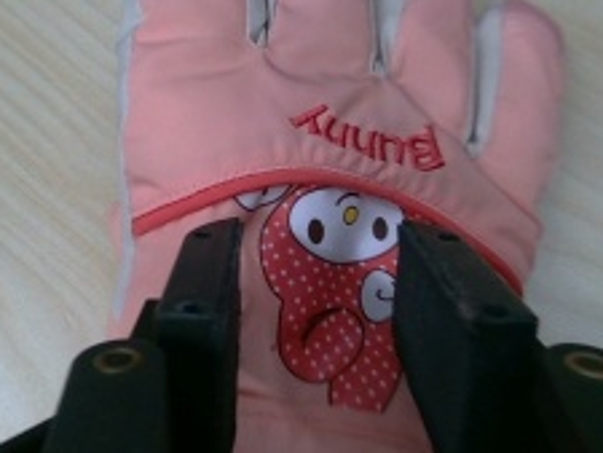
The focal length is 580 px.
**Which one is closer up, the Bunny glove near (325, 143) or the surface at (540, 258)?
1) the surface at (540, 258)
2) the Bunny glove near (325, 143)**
2) the Bunny glove near (325, 143)

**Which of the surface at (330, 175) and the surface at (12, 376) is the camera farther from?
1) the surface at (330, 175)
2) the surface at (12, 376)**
2) the surface at (12, 376)

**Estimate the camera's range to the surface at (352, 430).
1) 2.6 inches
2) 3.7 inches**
2) 3.7 inches

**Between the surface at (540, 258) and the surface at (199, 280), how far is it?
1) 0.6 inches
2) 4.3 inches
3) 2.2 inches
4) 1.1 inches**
2) 4.3 inches

